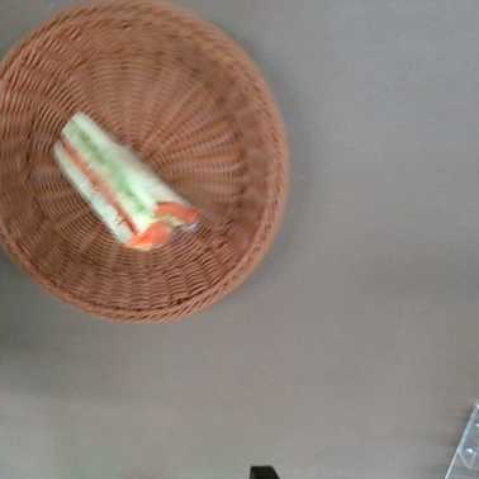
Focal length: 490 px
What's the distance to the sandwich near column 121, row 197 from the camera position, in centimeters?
Depth: 40.8 cm.

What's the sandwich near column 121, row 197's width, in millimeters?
I'd estimate 57 mm.

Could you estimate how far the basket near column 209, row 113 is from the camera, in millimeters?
Around 467 mm.

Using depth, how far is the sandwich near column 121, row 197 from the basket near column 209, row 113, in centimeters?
Best guess: 13.5 cm.

